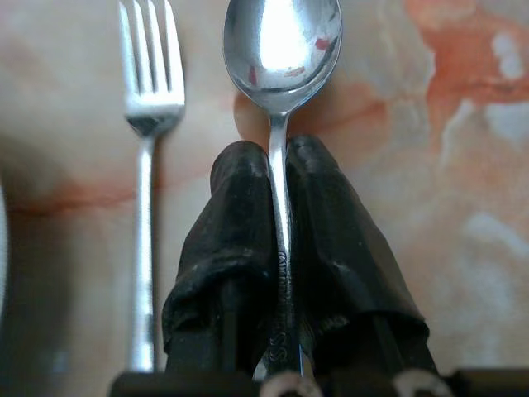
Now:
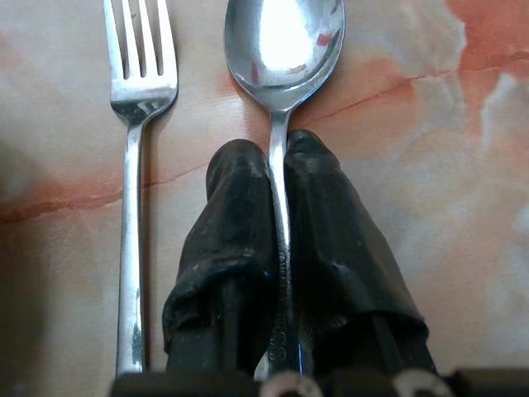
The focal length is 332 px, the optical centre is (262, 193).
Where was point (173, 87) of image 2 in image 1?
[181, 104]
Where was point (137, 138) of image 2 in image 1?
[148, 148]
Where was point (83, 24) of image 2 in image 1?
[103, 47]
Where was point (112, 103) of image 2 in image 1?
[127, 117]
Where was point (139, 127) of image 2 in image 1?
[150, 139]
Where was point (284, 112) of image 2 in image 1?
moved
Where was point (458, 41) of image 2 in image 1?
[427, 70]
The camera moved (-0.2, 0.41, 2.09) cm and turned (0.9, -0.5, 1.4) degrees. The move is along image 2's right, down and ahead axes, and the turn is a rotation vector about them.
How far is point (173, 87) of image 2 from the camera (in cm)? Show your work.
In image 1: (181, 104)
Lens distortion: small
Without the rotation = (181, 104) rotated by (-0.9, 0.5, -1.4) degrees = (182, 112)
Disparity in y = 112 − 87 = 25 px
Pixels from centre = 112 − 193 = -81 px
Depth = (focal length × move down − pixels from centre × move ahead) ÷ disparity = (332 × 0.41 − (-81) × 2.09) ÷ 25 = (136.12 − (-169.29)) ÷ 25 = 305.41 ÷ 25 = 12.2 cm
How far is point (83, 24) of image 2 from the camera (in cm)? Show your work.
In image 1: (103, 47)
Lens distortion: small
Without the rotation = (103, 47) rotated by (-0.9, 0.5, -1.4) degrees = (104, 58)
Disparity in y = 58 − 24 = 34 px
Pixels from centre = 58 − 193 = -135 px
Depth = (focal length × move down − pixels from centre × move ahead) ÷ disparity = (332 × 0.41 − (-135) × 2.09) ÷ 34 = (136.12 − (-282.15)) ÷ 34 = 418.27 ÷ 34 = 12.3 cm
